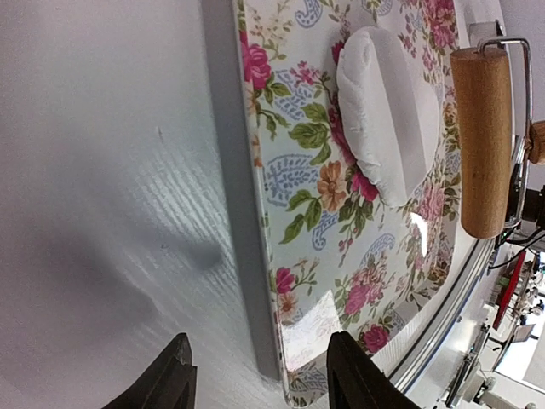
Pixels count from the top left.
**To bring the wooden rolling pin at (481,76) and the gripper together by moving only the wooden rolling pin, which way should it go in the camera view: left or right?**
left

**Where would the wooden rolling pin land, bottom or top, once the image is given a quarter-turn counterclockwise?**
top

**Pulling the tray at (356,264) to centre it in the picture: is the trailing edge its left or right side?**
right

